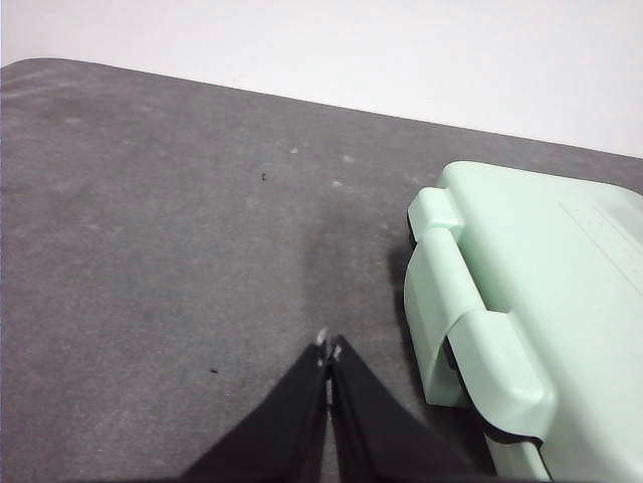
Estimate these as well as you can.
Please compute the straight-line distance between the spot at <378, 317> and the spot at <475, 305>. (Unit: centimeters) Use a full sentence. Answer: distance from the spot at <378, 317> to the spot at <475, 305> is roughly 10.2 cm
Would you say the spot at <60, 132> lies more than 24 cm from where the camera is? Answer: Yes.
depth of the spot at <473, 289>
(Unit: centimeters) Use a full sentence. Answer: The spot at <473, 289> lies at roughly 23.0 cm from the camera.
